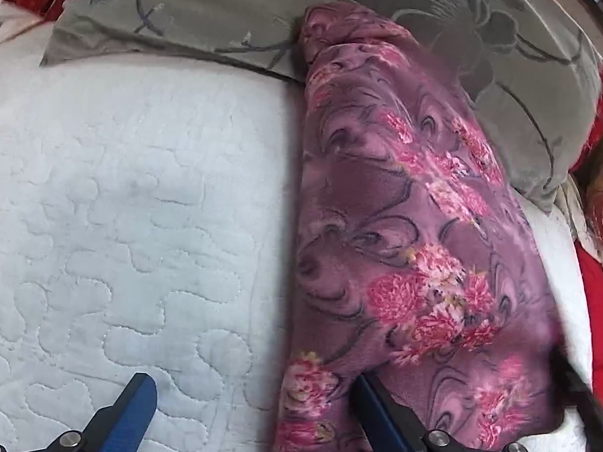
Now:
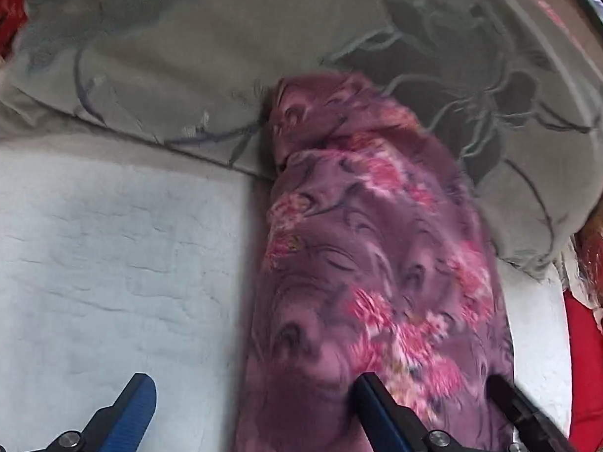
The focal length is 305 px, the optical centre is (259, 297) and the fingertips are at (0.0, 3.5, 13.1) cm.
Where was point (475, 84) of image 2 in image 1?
[461, 19]
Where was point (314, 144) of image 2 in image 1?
[337, 43]
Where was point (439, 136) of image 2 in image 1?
[436, 55]
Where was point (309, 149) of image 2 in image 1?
[333, 45]
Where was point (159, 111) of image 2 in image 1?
[210, 29]
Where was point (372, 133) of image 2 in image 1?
[380, 40]
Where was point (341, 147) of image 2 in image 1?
[358, 42]
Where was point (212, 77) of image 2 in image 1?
[253, 5]
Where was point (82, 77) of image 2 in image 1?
[143, 6]
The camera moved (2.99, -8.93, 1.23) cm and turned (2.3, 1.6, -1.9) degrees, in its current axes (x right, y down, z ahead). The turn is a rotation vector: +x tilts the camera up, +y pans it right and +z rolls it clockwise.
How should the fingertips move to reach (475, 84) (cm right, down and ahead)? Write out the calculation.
In image 1: (461, 19)
Lens distortion: too large to triangulate
Depth ≈ 15.0 cm
Right of the camera ≈ 17.2 cm
Down from the camera ≈ -17.0 cm
From the fingertips = (right, down, depth) - fingertips = (17.2, -17.0, 15.0) - (0.0, 3.5, 13.1) = (17.2, -20.5, 1.9) cm
Between the fingers? no
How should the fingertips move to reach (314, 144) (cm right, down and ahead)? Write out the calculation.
In image 1: (337, 43)
Lens distortion: too large to triangulate
Depth ≈ 15.5 cm
Right of the camera ≈ 3.1 cm
Down from the camera ≈ -8.6 cm
From the fingertips = (right, down, depth) - fingertips = (3.1, -8.6, 15.5) - (0.0, 3.5, 13.1) = (3.1, -12.1, 2.4) cm
Between the fingers? no
